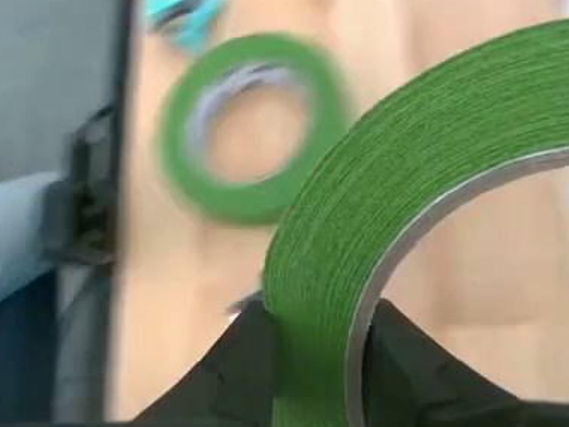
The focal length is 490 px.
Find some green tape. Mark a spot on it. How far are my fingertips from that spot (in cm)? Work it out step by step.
Where the fingertips would meet: pixel (308, 322), depth ≈ 10.9 cm
Green tape: pixel (253, 203), depth ≈ 28.2 cm
Ahead = object depth - fingertip depth = 28.2 - 10.9 = 17.3 cm
Right of the fingertips ≈ -1.5 cm
Down from the fingertips ≈ -4.0 cm
Total distance = √(ahead² + right² + down²) = √(17.3² + (-1.5)² + (-4.0)²) = 17.8 cm
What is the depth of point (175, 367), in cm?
29.8
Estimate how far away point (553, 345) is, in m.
0.238
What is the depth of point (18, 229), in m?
0.670
